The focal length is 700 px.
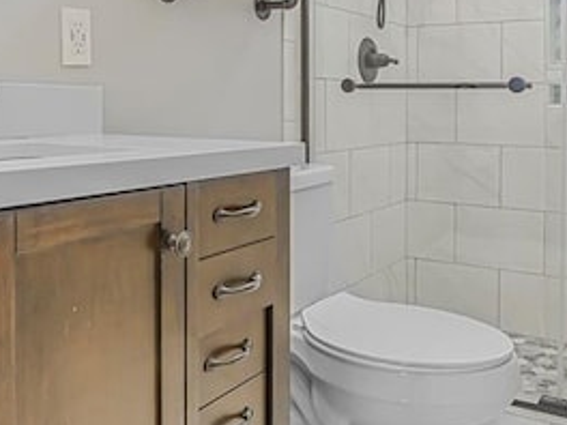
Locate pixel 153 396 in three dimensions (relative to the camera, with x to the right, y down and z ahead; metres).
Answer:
(-0.16, 0.22, 0.92)

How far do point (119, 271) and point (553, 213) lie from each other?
6.52ft

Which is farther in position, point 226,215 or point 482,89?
point 482,89

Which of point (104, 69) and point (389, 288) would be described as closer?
point (104, 69)

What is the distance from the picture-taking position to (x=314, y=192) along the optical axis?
1824 millimetres

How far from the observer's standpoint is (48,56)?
1316 millimetres

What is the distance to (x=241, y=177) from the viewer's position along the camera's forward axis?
1034 millimetres

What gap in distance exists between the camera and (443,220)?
9.01 feet

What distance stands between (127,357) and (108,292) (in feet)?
0.30

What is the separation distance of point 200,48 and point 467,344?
0.93 meters

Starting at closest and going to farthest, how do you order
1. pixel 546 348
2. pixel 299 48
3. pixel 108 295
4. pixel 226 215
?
pixel 108 295 → pixel 226 215 → pixel 299 48 → pixel 546 348

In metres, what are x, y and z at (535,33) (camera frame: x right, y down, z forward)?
(0.92, -0.65, 2.46)

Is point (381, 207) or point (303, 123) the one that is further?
point (381, 207)

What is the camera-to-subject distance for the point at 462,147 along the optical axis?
264cm

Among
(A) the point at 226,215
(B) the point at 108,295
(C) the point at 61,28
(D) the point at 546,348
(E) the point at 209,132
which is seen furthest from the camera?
(D) the point at 546,348

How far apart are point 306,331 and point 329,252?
32cm

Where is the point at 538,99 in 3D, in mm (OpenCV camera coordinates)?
(909, -405, 2452)

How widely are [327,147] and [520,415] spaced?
956mm

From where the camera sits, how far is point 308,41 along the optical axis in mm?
2131

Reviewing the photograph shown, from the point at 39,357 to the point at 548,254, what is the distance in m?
2.09

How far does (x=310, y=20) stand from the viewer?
2145 mm

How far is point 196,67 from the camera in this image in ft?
5.55

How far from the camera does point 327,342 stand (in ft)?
5.28
